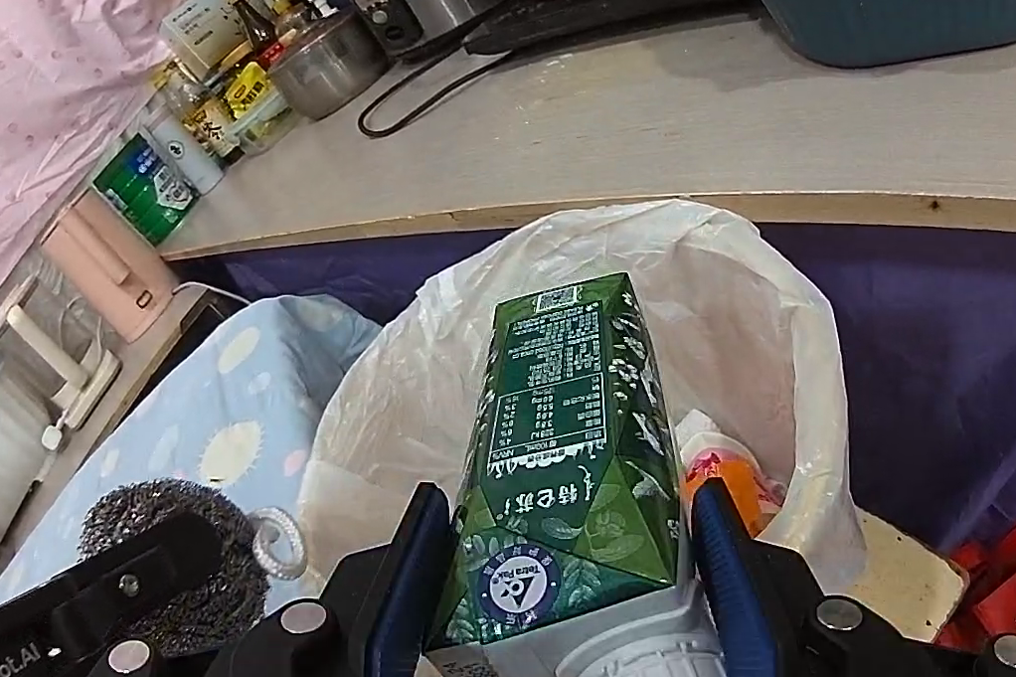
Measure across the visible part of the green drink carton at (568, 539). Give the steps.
Physical span ~ 4.1 cm
Endpoints: (451, 567), (682, 512)
Apparent span = sqrt((682 - 451)**2 + (567 - 512)**2) = 237 px
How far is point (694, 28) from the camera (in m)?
0.415
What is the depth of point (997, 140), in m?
0.210
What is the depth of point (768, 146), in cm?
27.6
